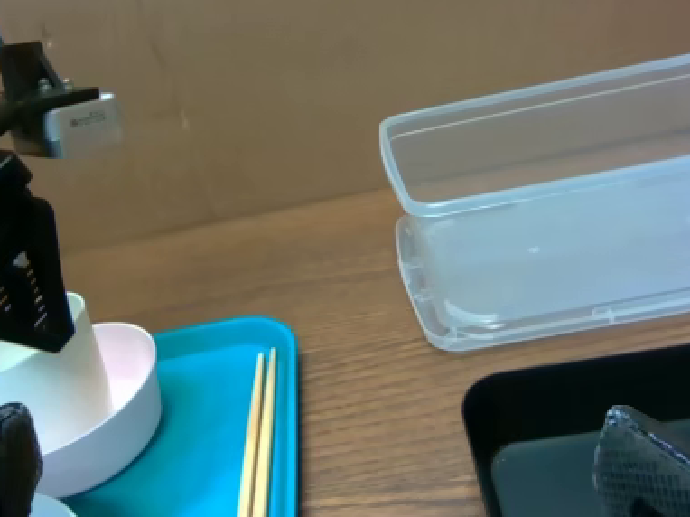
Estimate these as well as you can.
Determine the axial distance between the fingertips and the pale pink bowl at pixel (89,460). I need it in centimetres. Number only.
16.2
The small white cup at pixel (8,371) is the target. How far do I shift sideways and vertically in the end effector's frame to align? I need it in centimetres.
left by 16.2, down by 12.7
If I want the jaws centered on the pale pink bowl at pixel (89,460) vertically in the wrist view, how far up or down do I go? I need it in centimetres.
down by 17.8
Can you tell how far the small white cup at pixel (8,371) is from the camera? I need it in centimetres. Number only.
30.6
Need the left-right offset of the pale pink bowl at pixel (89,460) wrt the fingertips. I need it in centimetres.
left by 12.3
